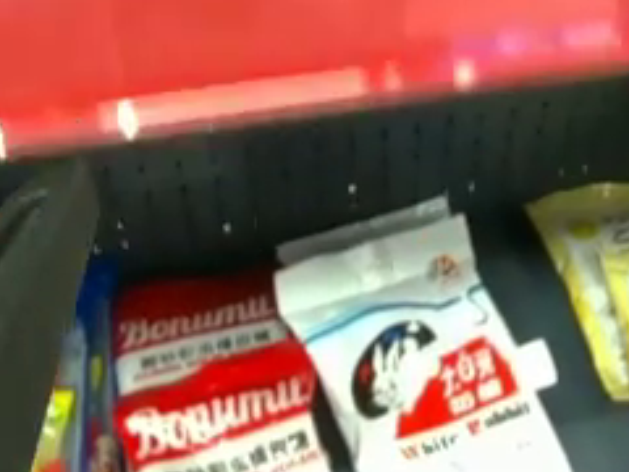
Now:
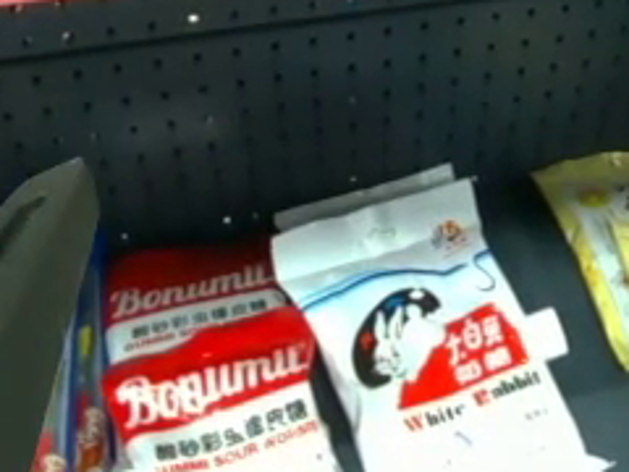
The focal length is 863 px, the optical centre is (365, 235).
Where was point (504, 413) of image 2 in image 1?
[496, 441]
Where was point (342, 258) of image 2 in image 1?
[341, 291]
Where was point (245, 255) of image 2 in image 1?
[248, 287]
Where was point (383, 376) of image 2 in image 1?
[381, 407]
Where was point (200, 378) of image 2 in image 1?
[207, 409]
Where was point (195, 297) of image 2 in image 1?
[200, 328]
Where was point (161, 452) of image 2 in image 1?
out of view
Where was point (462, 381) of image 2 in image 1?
[456, 412]
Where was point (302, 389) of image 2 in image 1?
[304, 420]
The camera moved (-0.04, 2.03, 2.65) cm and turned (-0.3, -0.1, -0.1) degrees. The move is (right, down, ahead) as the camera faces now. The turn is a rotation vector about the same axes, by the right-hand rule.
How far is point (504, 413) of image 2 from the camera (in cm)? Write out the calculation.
Match in image 1: (496, 441)
Lens distortion: small
Without the rotation = (496, 441) rotated by (0.3, 0.1, 0.1) degrees = (497, 437)
Shift in y = 437 - 413 = 24 px
Pixels from centre = 437 - 235 = 202 px
Depth = (focal length × move down - pixels from centre × move ahead) / shift = (863 × 2.03 - 202 × 2.65) / 24 = (1751.89 - 535.3) / 24 = 1216.59 / 24 = 50.7 cm
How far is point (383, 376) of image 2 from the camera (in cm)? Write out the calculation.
Match in image 1: (381, 407)
Lens distortion: small
Without the rotation = (381, 407) rotated by (0.3, 0.1, 0.1) degrees = (382, 402)
Shift in y = 402 - 376 = 26 px
Pixels from centre = 402 - 235 = 167 px
Depth = (focal length × move down - pixels from centre × move ahead) / shift = (863 × 2.03 - 167 × 2.65) / 26 = (1751.89 - 442.55) / 26 = 1309.34 / 26 = 50.4 cm
